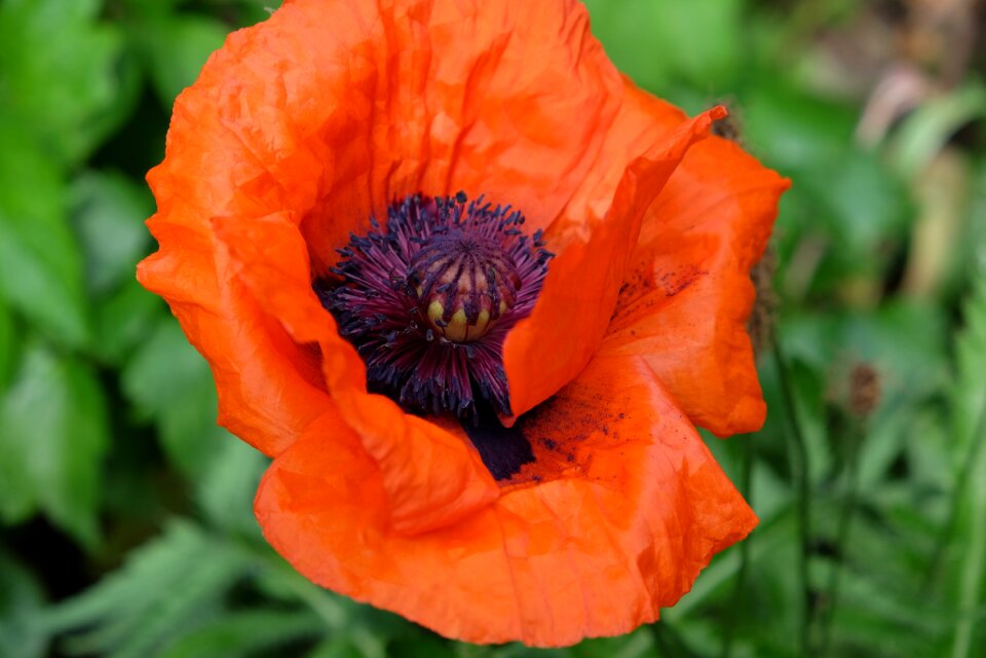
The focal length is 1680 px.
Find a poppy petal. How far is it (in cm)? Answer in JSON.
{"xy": [530, 529], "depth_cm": 28.5}
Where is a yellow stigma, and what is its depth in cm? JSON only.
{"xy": [464, 286], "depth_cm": 31.4}
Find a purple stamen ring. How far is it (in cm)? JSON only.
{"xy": [438, 299], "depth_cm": 31.6}
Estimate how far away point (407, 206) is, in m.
0.34
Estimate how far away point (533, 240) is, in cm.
33.8
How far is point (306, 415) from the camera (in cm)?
28.6
